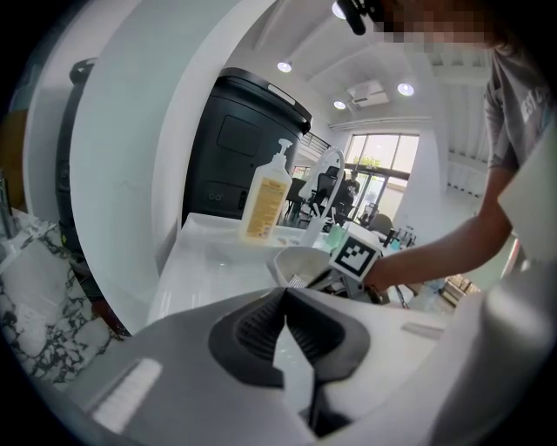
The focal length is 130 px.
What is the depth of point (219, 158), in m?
0.442
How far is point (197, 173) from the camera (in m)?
0.426
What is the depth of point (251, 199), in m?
0.345
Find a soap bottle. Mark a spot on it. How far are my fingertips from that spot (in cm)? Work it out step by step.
Where the fingertips would meet: at (290, 282), depth ≈ 11.0 cm
Soap bottle: at (271, 181), depth ≈ 33.1 cm
Forward = object depth - fingertip depth = 33.1 - 11.0 = 22.1 cm
Right of the fingertips ≈ -3.2 cm
Down from the fingertips ≈ -15.9 cm
Distance = √(forward² + right² + down²) = √(22.1² + (-3.2)² + (-15.9)²) = 27.4 cm
